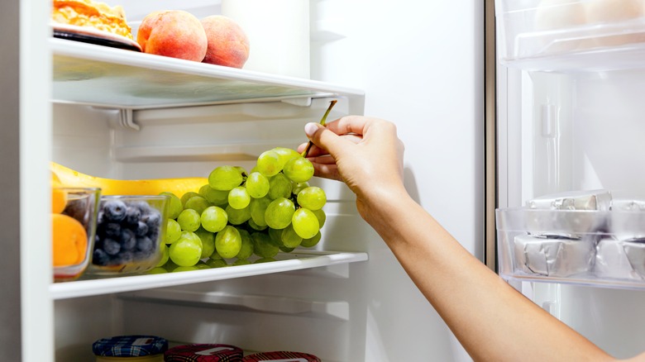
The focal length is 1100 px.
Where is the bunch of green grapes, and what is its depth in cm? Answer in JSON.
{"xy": [246, 215], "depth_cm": 107.8}
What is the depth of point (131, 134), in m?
1.34
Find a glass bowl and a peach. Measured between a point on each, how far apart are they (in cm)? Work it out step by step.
Glass bowl: pixel (73, 230), depth ≈ 87.7 cm
Peach: pixel (173, 35), depth ≈ 99.5 cm
Offset across the image ≈ 18.4 cm
Depth offset = 99.5 − 87.7 = 11.8 cm
Distance = √(offset across the image² + depth offset²) = √(18.4² + 11.8²) = 21.9 cm
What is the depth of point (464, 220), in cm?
110.6
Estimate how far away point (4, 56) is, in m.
0.94
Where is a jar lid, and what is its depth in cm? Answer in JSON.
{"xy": [130, 345], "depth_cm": 114.4}
